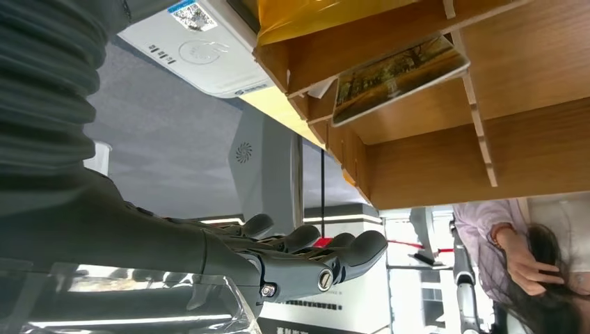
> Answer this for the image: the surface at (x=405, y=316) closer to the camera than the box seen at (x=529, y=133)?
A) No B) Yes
A)
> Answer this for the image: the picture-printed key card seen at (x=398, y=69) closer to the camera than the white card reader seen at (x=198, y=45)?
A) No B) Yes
B)
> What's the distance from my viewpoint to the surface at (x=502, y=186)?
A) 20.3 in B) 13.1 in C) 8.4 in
C)
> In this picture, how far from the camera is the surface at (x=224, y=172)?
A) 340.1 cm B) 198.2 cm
A)
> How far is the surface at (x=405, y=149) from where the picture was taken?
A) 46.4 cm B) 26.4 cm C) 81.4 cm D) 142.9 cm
B)
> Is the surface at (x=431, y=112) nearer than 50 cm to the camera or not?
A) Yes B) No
A)
